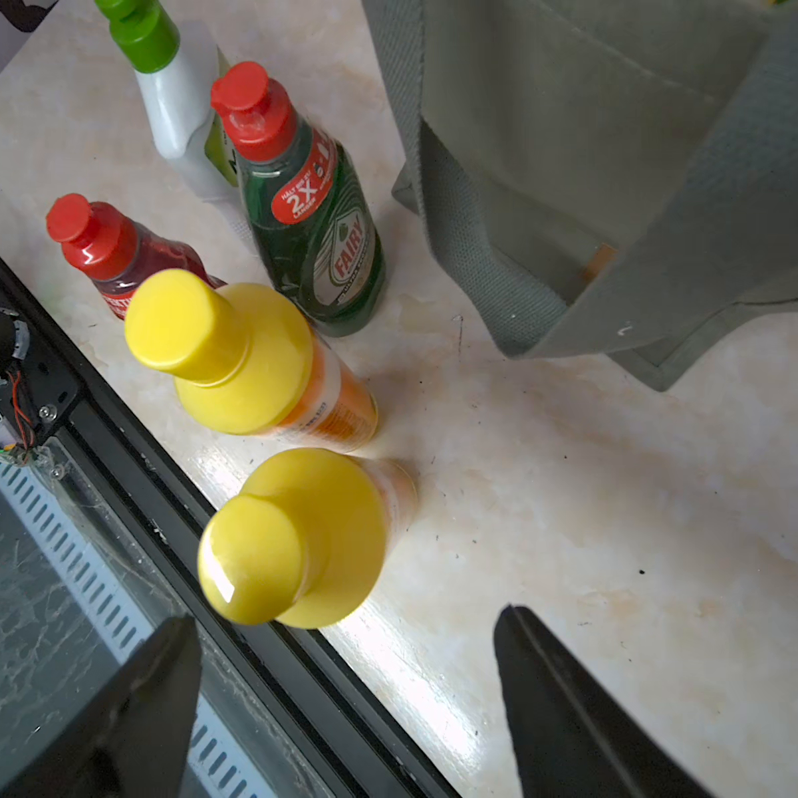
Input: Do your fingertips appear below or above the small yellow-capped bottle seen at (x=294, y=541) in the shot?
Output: below
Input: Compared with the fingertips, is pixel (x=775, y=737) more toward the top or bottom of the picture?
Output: bottom
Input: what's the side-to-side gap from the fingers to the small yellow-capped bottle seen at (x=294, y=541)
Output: left 14 mm
